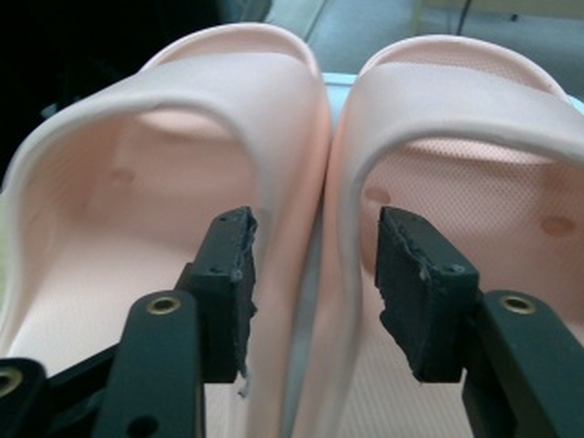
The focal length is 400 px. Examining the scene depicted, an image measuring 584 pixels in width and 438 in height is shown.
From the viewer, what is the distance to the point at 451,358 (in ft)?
0.256

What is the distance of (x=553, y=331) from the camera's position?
0.064m

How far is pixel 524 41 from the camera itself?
1628 mm

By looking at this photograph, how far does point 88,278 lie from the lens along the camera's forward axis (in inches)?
6.58

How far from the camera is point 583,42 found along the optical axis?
159.6cm

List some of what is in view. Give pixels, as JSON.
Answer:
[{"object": "sandals", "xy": [351, 230]}]

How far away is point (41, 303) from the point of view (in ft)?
0.523

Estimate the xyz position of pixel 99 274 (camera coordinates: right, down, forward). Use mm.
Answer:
(-83, 24, 169)

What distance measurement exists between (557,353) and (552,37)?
6.649 ft

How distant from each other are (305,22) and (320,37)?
130 mm

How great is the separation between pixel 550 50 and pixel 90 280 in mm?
1931

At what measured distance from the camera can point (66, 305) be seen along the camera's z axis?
161 mm

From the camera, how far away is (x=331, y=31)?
178.9 centimetres

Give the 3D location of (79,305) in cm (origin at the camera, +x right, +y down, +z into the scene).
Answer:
(-8.8, 3.6, 16.1)
